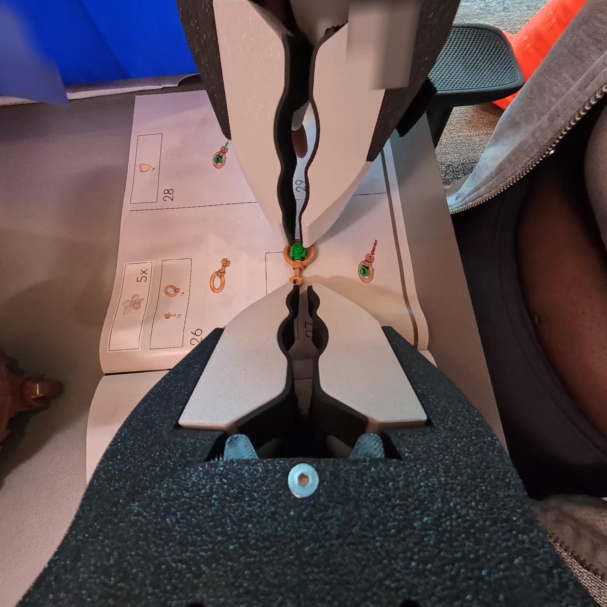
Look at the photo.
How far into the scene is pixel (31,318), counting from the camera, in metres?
0.148 m
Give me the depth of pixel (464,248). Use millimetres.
211 mm
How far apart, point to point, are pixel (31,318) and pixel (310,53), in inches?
7.9 in
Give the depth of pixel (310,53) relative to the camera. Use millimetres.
106 mm
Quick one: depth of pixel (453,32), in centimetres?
27.5 cm
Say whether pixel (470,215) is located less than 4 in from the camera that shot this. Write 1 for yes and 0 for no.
0
